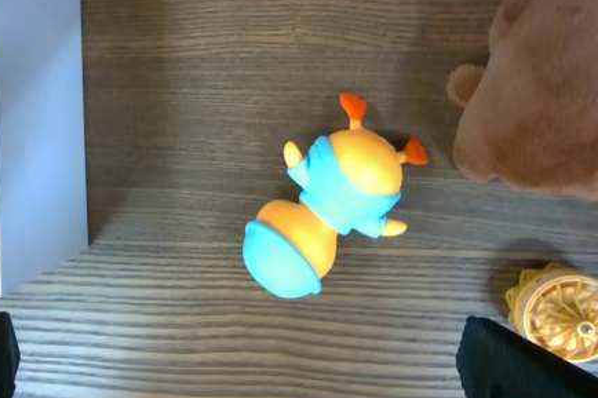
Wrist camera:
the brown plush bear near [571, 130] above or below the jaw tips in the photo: above
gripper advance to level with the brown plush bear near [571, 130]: 4.1 inches
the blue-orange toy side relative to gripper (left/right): right
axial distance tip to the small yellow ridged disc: 4.6 inches
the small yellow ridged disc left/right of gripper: right
